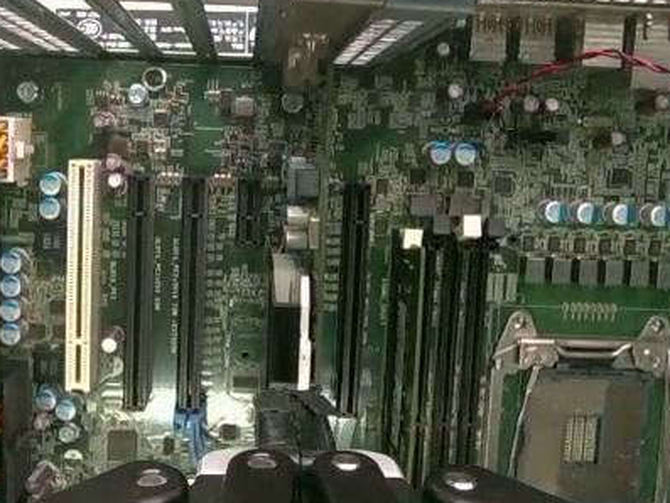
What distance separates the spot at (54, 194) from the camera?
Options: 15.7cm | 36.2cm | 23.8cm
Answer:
23.8cm
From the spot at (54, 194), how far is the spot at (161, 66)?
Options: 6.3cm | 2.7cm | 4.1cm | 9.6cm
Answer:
6.3cm
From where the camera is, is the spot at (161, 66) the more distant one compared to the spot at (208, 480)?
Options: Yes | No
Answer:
Yes
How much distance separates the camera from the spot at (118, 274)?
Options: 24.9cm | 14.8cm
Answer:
24.9cm
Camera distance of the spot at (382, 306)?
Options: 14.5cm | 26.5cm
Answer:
26.5cm
